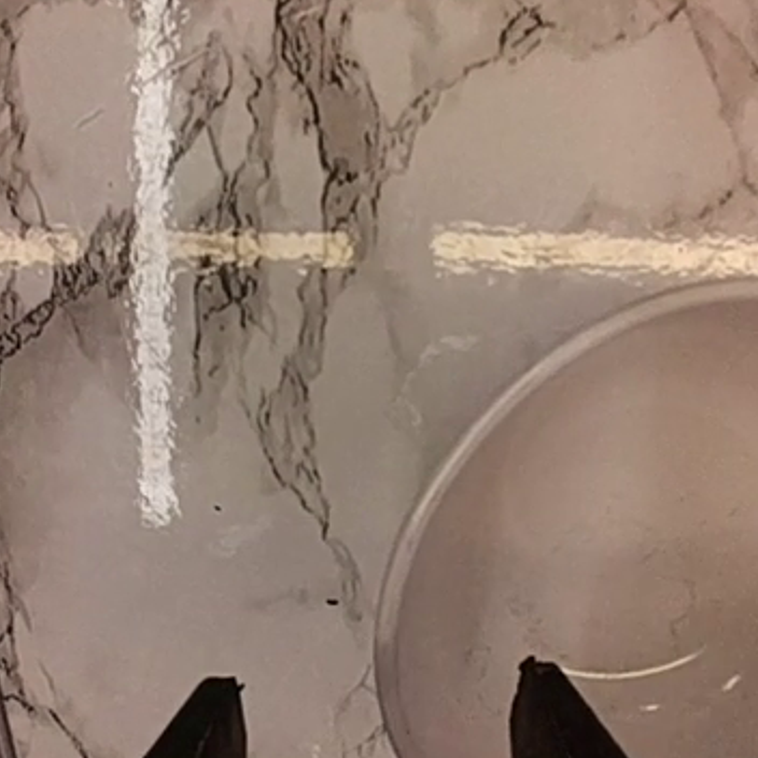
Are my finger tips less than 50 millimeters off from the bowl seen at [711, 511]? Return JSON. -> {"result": false}
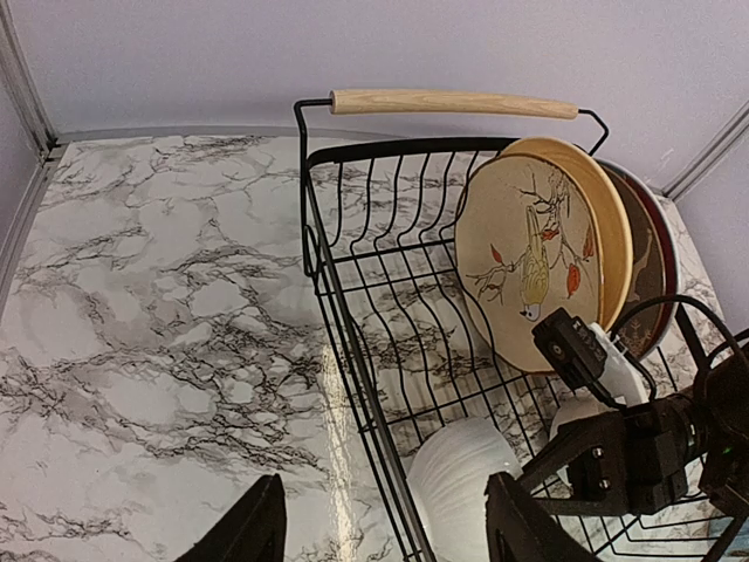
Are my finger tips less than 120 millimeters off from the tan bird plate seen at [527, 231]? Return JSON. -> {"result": false}
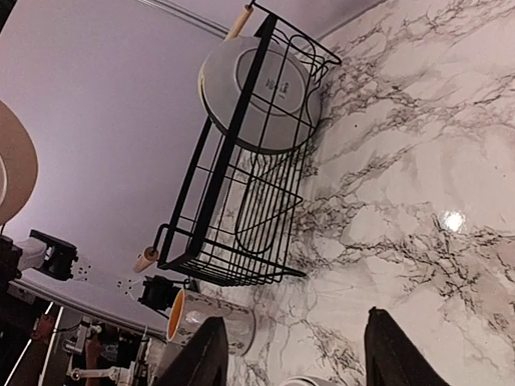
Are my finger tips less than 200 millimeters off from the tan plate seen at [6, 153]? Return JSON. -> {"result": false}
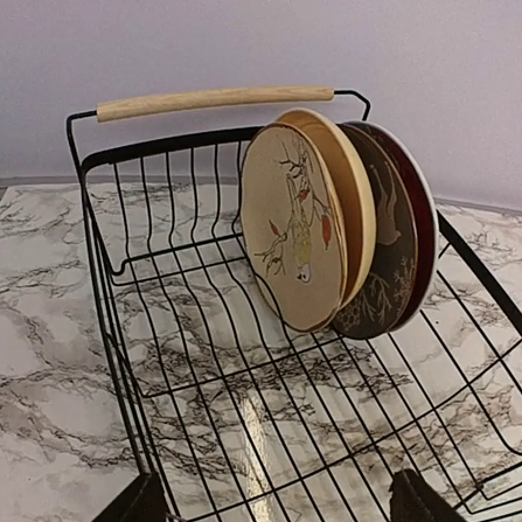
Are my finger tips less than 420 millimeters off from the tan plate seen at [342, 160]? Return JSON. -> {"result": true}
